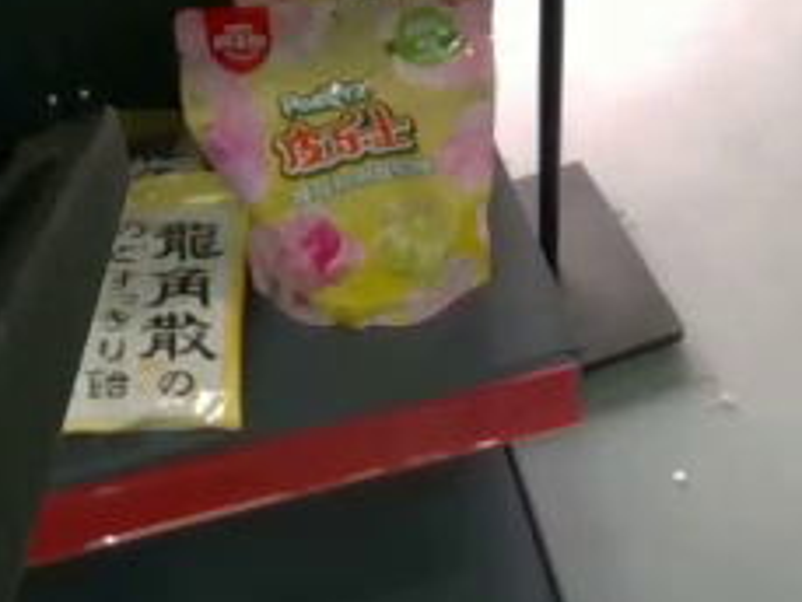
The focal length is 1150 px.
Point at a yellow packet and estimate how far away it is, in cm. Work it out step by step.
Location: (330, 85)
Endpoints: (217, 171), (493, 152)
Apparent size = √((493 - 217)² + (171 - 152)²) = 277 px
True size ≈ 15.7 cm
Distance from the camera = focal length · true size / apparent size = 1150 · 15.7 / 277 = 65.2 cm
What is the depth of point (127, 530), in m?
0.661
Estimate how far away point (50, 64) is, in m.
0.811
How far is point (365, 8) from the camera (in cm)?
63.1
